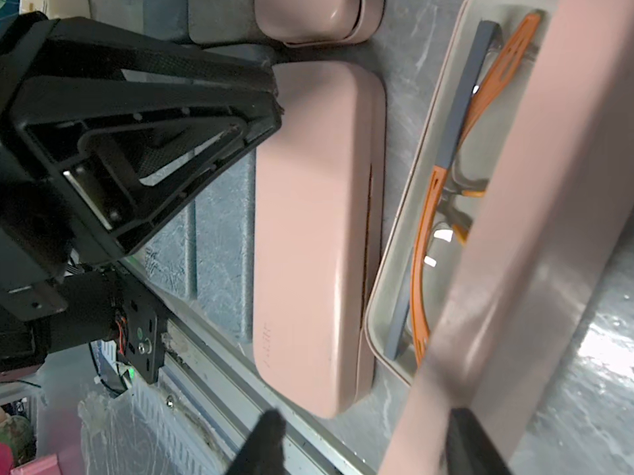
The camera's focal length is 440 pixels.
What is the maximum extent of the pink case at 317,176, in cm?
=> around 16.0cm
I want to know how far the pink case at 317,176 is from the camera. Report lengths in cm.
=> The depth is 21.0cm.
